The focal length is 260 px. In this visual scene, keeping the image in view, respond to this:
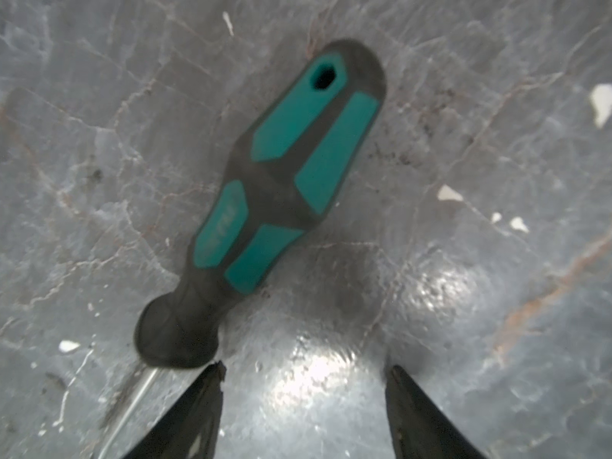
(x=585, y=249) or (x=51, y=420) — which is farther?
(x=51, y=420)

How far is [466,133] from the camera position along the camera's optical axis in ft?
0.259

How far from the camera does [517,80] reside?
74mm

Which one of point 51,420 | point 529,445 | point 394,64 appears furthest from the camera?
point 51,420

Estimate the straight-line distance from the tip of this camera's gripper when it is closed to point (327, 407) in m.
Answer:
0.019

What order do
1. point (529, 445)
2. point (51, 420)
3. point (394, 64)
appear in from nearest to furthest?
point (394, 64), point (529, 445), point (51, 420)

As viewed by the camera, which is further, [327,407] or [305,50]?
[327,407]

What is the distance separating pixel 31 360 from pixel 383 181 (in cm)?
16.6

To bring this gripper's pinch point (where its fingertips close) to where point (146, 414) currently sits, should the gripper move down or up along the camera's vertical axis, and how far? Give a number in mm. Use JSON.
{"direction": "down", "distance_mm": 25}

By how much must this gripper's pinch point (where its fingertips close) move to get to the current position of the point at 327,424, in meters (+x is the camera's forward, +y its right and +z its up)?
(0.010, 0.006, -0.024)

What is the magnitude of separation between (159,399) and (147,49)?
126 millimetres

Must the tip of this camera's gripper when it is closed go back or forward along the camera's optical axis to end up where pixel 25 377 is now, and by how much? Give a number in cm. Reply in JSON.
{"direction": "forward", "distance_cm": 2.4}

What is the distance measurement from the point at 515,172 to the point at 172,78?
0.374 ft

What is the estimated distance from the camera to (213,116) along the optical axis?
0.284 feet

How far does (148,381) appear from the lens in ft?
0.363

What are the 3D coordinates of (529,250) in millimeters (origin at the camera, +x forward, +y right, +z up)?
(83, 74, -7)

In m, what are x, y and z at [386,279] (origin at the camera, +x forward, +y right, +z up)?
(0.091, 0.029, -0.017)

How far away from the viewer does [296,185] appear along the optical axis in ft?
0.206

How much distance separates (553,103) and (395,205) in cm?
5.3

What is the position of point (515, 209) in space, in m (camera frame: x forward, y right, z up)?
(0.082, 0.068, 0.006)

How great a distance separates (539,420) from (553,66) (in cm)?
11.5

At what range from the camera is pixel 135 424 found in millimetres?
117

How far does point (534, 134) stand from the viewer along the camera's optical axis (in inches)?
3.02

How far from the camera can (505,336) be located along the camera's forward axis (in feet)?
0.295

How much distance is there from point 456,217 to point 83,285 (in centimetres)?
14.3

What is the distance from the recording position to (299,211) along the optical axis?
65 mm
